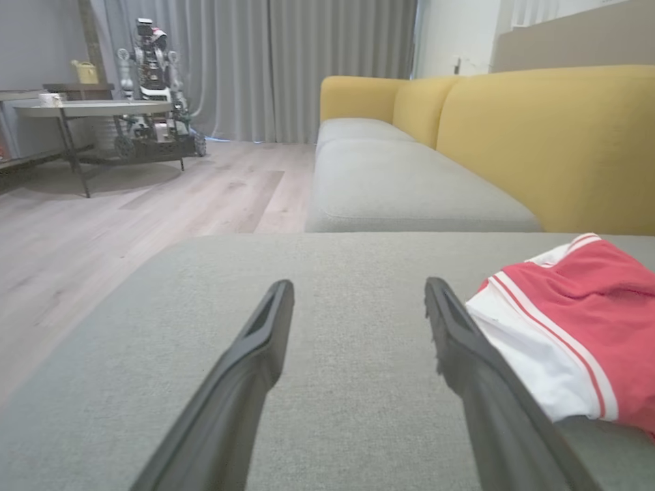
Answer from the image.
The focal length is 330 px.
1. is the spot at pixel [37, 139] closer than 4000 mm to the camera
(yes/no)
Yes
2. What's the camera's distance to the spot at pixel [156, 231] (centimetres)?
152.8 cm
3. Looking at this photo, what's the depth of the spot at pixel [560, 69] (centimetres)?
88.9 cm
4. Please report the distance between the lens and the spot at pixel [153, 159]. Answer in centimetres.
254.1 cm
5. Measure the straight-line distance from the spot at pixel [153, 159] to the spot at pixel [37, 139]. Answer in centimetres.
64.8 cm
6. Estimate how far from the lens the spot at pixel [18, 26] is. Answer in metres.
2.407 m
